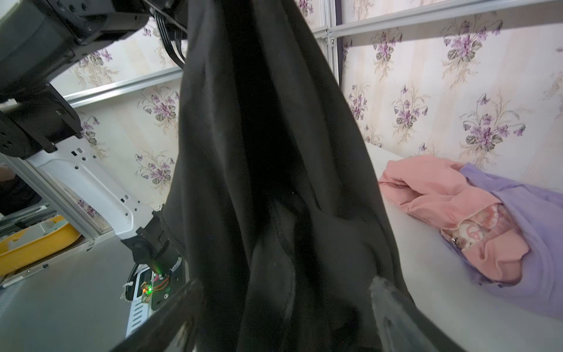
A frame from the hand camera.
- the spot at pixel (481, 21) camera distance: 44.6 centimeters
- depth to the spot at pixel (111, 140): 61.5 centimeters
- the spot at pixel (422, 37) minus the spot at pixel (461, 13) depth: 14.4 centimeters
- range to the spot at pixel (73, 305): 47.9 centimeters
- the spot at pixel (50, 155) distance from viewpoint: 31.4 centimeters
- the spot at pixel (216, 29) observed depth: 8.9 centimeters
- distance between the spot at pixel (461, 13) and the spot at pixel (481, 21): 7.8 centimeters
